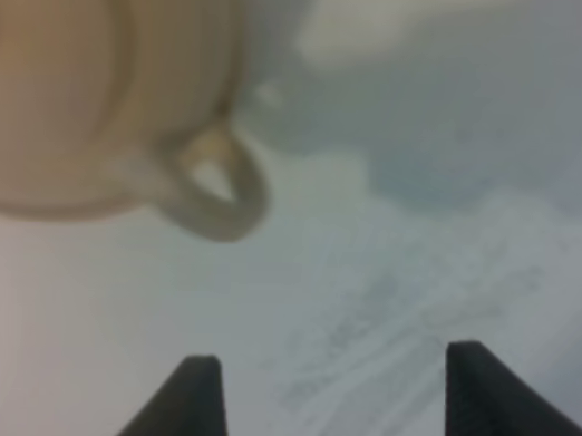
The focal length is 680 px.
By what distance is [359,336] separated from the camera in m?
0.23

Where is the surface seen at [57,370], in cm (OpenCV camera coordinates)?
(-7.7, 5.0, 22.8)

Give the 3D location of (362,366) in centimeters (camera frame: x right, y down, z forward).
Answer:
(2.5, 5.2, 23.9)

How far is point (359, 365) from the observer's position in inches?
9.39

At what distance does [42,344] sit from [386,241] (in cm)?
11.6

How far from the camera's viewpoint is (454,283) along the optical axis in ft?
0.75

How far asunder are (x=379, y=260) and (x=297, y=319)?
3.4 cm

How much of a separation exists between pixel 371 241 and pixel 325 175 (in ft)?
0.10

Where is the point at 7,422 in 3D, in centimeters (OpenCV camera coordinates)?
(-9.6, 6.9, 23.4)

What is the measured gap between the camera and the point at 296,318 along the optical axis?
0.754ft

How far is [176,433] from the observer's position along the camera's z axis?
0.304 ft

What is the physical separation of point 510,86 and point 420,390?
0.11 m

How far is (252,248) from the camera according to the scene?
8.61 inches

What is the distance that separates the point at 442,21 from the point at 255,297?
0.10 meters

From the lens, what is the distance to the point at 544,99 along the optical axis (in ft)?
0.67

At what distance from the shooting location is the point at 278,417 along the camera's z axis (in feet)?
0.80

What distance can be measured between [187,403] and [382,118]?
12.4 centimetres

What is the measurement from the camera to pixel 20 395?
23.1 cm
